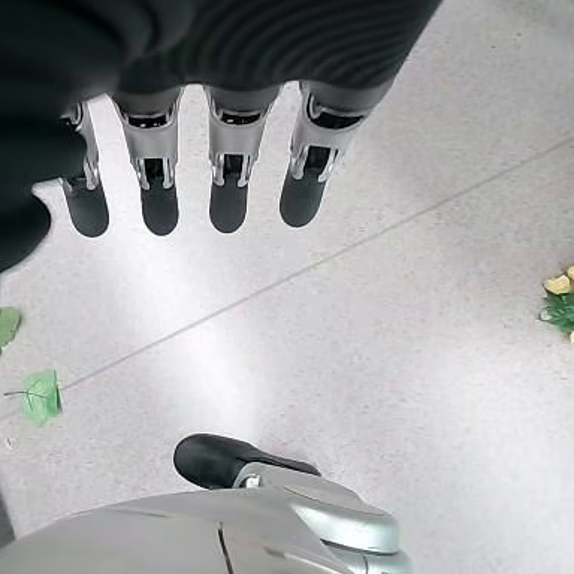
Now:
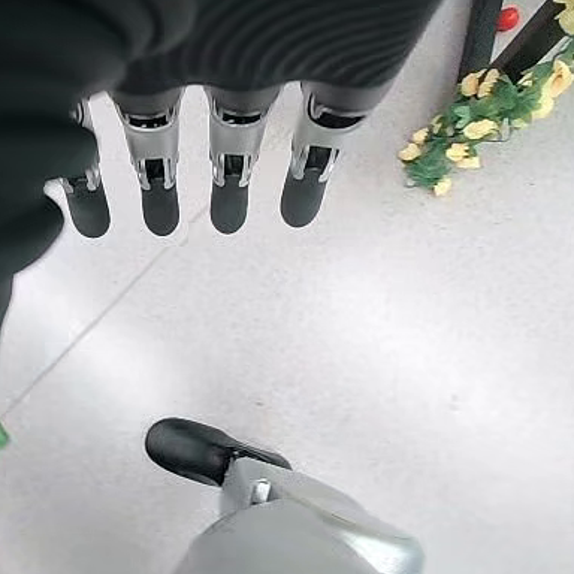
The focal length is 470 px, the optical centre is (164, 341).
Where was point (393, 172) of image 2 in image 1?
[531, 299]
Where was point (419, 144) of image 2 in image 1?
[572, 279]
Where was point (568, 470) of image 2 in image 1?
out of view
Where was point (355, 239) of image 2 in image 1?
[456, 354]
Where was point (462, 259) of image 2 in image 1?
[570, 420]
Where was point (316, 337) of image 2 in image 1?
[373, 437]
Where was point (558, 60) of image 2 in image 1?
out of view
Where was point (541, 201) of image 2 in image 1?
out of view
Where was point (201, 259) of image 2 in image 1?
[287, 315]
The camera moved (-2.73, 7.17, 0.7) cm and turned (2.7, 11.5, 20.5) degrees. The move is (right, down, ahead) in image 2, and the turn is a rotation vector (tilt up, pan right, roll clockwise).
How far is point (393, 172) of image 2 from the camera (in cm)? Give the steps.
Match in image 1: (531, 299)
Lens distortion: small
Without the rotation = (531, 299) rotated by (-2.7, -11.5, -20.5) degrees = (369, 229)
Parallax in y = 229 − 172 = 57 px
Pixels from centre = 229 − 341 = -112 px
Depth = (focal length × move down − pixels from centre × move ahead) / parallax = (470 × 7.17 − (-112) × 0.7) / 57 = (3369.9 − (-78.4)) / 57 = 3448.3 / 57 = 60.5 cm
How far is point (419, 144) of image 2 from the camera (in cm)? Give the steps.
Match in image 1: (572, 279)
Lens distortion: small
Without the rotation = (572, 279) rotated by (-2.7, -11.5, -20.5) degrees = (393, 203)
Parallax in y = 203 − 144 = 59 px
Pixels from centre = 203 − 341 = -138 px
Depth = (focal length × move down − pixels from centre × move ahead) / parallax = (470 × 7.17 − (-138) × 0.7) / 59 = (3369.9 − (-96.6)) / 59 = 3466.5 / 59 = 58.8 cm
